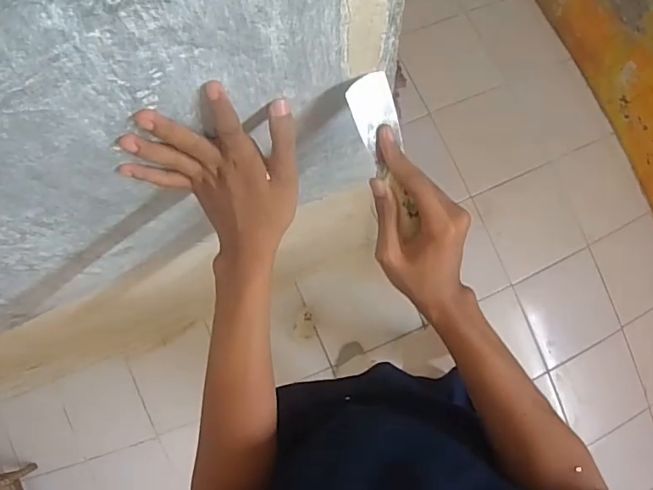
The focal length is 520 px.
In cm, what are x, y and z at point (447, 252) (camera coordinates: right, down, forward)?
(10.3, 0.7, 43.5)

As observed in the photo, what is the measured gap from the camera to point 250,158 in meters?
0.406

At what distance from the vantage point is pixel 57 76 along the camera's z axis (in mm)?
246

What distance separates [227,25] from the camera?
270 millimetres

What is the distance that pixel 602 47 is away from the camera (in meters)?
1.529

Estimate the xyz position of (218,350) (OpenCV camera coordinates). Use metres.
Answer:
(-0.093, 0.091, 0.438)

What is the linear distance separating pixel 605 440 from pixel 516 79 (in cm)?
132.6

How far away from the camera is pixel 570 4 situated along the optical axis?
1.565 m

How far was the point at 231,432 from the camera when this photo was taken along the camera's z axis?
0.416 meters

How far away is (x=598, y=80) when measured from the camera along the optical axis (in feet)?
5.440

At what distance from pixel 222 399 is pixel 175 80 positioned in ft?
0.865

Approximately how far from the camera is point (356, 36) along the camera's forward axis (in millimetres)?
334

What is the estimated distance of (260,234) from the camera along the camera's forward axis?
1.414ft

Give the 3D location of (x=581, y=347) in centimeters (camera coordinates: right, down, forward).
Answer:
(86.4, 35.2, 159.9)
